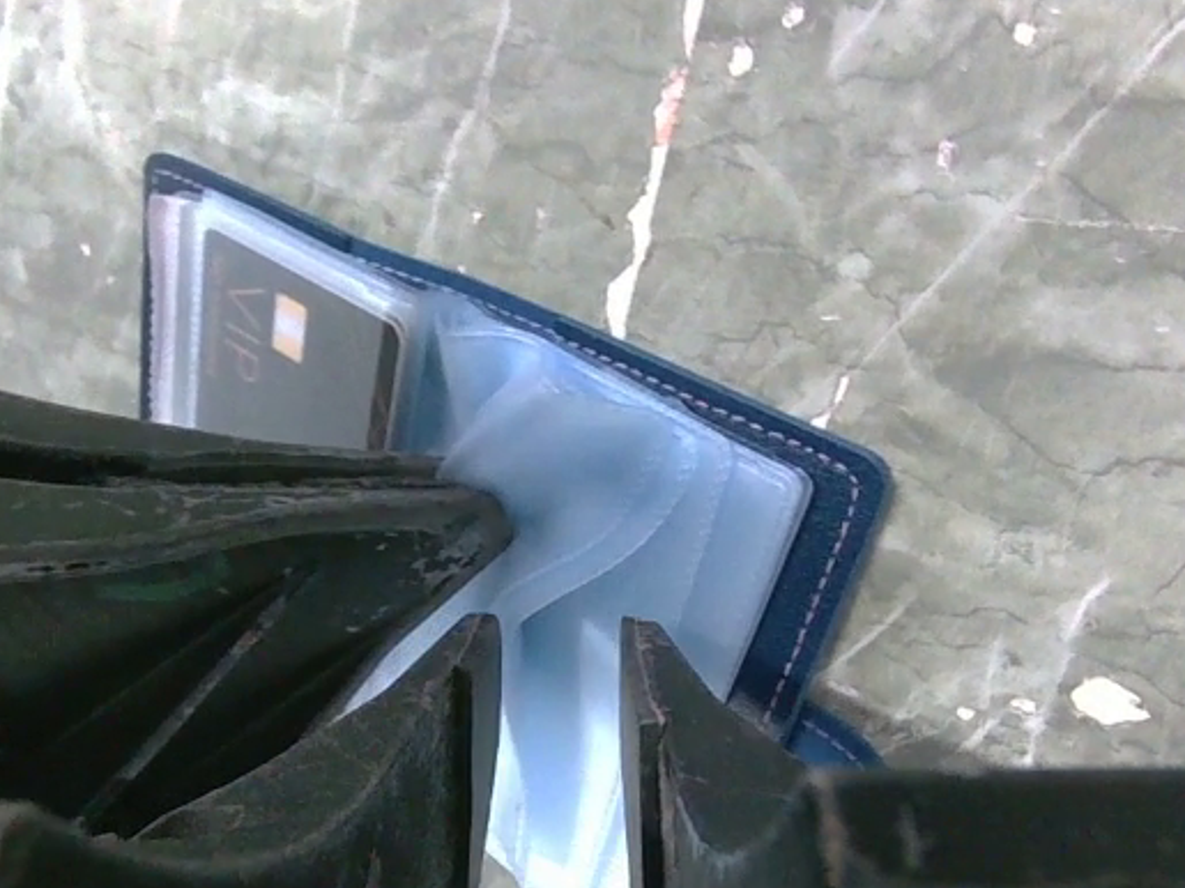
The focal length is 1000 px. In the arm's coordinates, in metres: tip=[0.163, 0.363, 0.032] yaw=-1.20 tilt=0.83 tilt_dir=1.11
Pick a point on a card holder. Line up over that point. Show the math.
Card holder: pixel (691, 504)
Spot straight below the gripper: (629, 606)
Error right in the image ≈ 0.011 m
Error up in the image ≈ 0.019 m
Image right, in the arm's axes = (cos(yaw), sin(yaw)) = (cos(-1.20), sin(-1.20)) = (0.362, -0.932)
Image up, in the arm's axes = (-sin(yaw), cos(yaw)) = (0.932, 0.362)
Move = error right * image right + error up * image up = 0.011 * (0.362, -0.932) + 0.019 * (0.932, 0.362) = (0.022, -0.003) m
Goal = tip + move = (0.163, 0.363) + (0.022, -0.003) = (0.185, 0.360) m
Distance to move = sqrt(0.022^2 + (-0.003)^2) = 0.022 m
Lined up before the move (within 0.02 m)? 0.022 >= 0.02, so no
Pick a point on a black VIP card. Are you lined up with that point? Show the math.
Black VIP card: pixel (297, 350)
Spot straight below the gripper: (629, 606)
Error right in the image ≈ -0.068 m
Error up in the image ≈ 0.038 m
Image right, in the arm's axes = (cos(yaw), sin(yaw)) = (cos(-1.20), sin(-1.20)) = (0.362, -0.932)
Image up, in the arm's axes = (-sin(yaw), cos(yaw)) = (0.932, 0.362)
Move = error right * image right + error up * image up = -0.068 * (0.362, -0.932) + 0.038 * (0.932, 0.362) = (0.011, 0.077) m
Goal = tip + move = (0.163, 0.363) + (0.011, 0.077) = (0.174, 0.440) m
Distance to move = sqrt(0.011^2 + 0.077^2) = 0.078 m
Lined up (within 0.02 m)? 0.078 >= 0.02, so no
